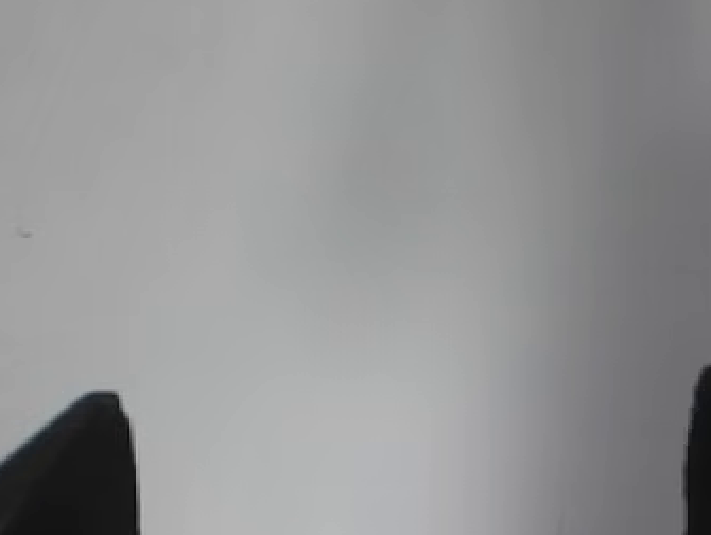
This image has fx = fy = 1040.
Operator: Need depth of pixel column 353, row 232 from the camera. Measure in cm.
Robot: 28.8 cm
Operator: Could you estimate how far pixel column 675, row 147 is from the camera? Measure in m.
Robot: 0.281 m
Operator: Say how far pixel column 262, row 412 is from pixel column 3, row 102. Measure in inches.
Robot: 4.4 in
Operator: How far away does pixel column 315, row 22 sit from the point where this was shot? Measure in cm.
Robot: 28.9 cm
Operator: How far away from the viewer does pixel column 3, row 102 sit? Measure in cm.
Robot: 29.6 cm
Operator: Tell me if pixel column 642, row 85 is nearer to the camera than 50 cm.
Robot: Yes
